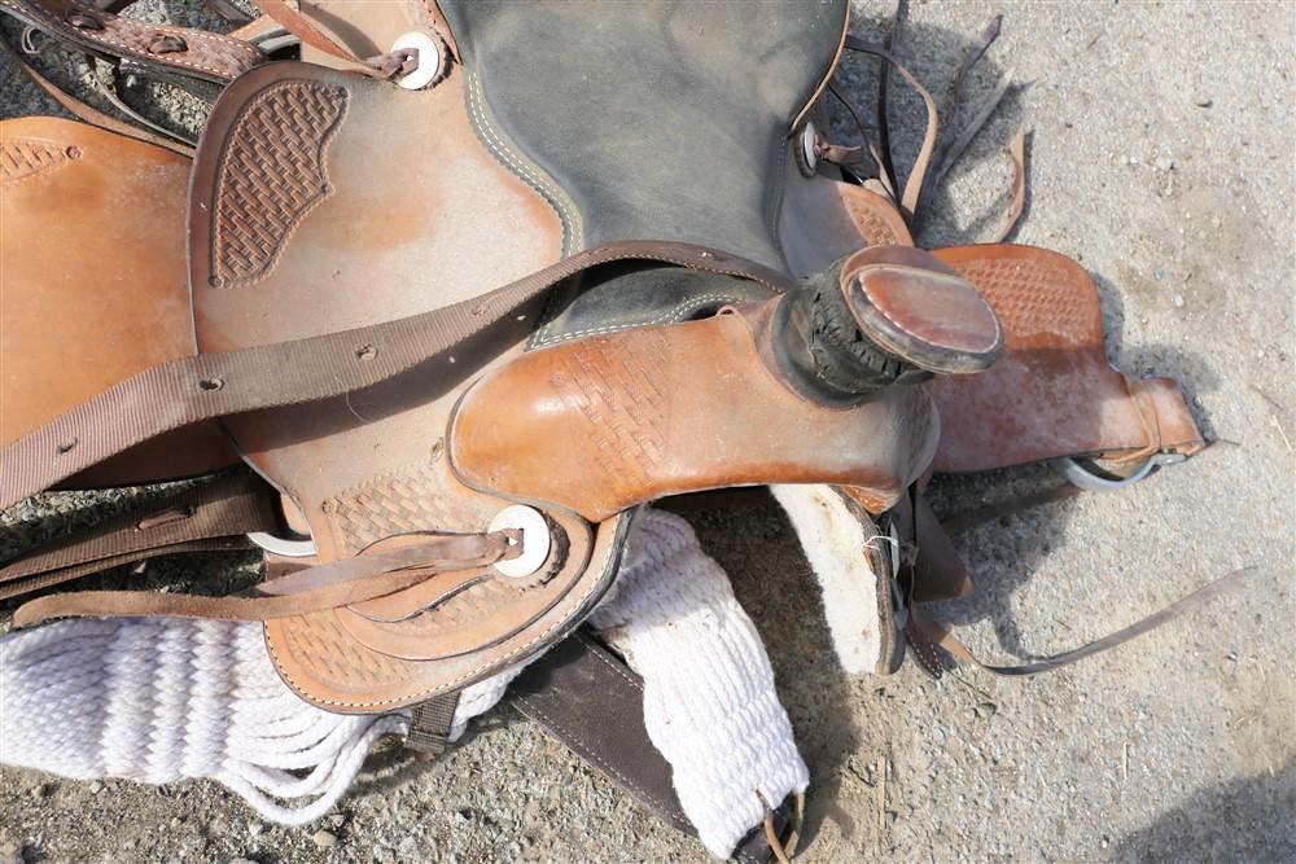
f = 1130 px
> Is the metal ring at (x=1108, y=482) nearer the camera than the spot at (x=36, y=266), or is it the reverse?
The spot at (x=36, y=266).
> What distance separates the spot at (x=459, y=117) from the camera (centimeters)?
Approximately 56.5 cm.
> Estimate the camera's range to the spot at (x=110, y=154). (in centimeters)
Approximately 54.1 cm.
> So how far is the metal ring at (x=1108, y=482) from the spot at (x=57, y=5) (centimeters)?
Approximately 67.9 cm.
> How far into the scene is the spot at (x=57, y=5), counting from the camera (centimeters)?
Approximately 52.8 cm.
